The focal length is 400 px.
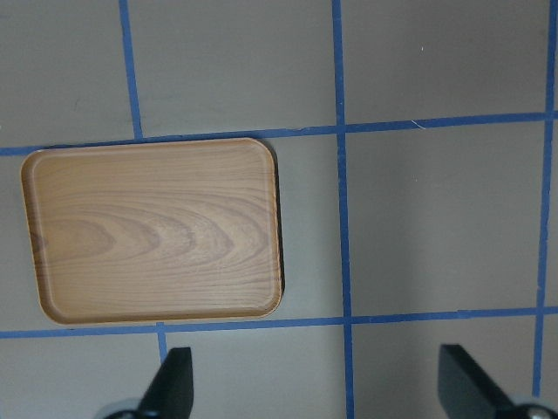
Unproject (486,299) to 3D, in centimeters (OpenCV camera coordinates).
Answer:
(25.7, 11.1, 50.6)

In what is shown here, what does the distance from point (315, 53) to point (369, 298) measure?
0.30 metres

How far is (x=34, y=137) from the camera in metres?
0.49

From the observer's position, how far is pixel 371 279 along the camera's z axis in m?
0.51

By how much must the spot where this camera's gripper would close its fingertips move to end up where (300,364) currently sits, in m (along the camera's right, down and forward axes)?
(0.012, 0.143, 0.368)

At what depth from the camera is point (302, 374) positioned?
0.53 meters

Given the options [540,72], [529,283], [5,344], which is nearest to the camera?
[540,72]

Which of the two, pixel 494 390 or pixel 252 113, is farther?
pixel 252 113

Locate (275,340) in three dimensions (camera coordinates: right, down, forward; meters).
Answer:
(-0.008, 0.168, 0.523)

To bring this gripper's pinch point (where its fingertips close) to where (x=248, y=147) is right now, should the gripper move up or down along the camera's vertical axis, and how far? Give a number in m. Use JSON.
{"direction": "up", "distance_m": 0.134}

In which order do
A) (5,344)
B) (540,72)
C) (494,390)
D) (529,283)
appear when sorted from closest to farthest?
1. (494,390)
2. (540,72)
3. (529,283)
4. (5,344)

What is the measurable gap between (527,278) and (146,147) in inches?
19.41

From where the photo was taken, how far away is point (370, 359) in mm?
524

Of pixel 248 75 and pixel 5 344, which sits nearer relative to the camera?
pixel 248 75

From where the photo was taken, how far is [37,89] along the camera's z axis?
1.575 ft

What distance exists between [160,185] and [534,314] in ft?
1.62

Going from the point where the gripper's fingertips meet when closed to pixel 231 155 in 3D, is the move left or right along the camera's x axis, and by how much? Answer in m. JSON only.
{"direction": "left", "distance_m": 0.072}

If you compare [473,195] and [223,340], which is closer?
[473,195]

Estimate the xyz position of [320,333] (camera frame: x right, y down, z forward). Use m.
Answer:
(0.050, 0.158, 0.520)

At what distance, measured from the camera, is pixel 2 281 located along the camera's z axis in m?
0.52

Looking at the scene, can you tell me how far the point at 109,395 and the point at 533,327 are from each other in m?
0.56

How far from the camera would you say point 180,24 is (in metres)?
0.46

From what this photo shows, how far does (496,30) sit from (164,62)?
381 millimetres

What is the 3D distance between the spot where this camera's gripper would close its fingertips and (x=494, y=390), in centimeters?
6.7

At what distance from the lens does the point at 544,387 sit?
1.716ft

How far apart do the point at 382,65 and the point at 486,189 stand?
192 mm

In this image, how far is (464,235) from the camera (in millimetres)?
494
